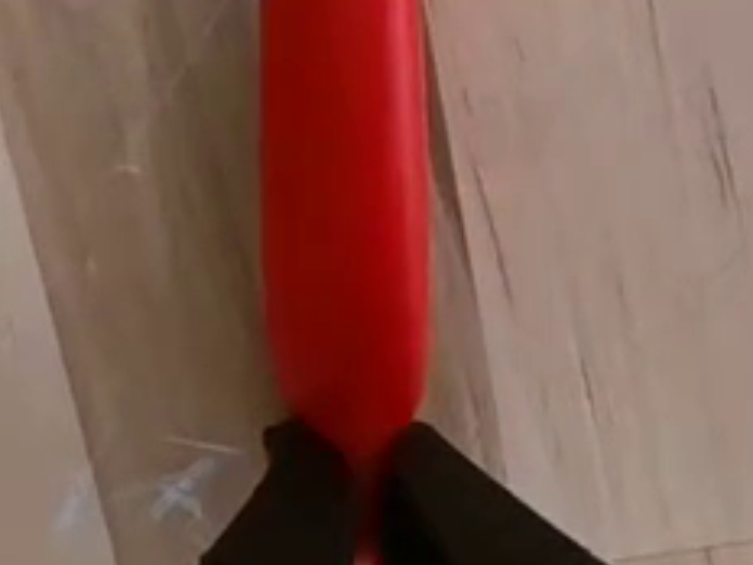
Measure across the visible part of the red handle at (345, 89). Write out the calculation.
Actual span ≈ 1.4 cm
Edge pixels: (261, 89), (426, 89)
Apparent span = 426 - 261 = 165 px
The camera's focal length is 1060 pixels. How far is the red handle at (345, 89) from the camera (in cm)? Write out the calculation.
Depth = focal length × actual span / apparent span = 1060 × 1.4 / 165 = 9.0 cm
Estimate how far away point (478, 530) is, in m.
0.079
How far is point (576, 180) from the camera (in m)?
0.098
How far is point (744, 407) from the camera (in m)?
0.102
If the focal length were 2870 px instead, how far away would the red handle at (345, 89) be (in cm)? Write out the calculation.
Depth = focal length × actual span / apparent span = 2870 × 1.4 / 165 = 24.4 cm
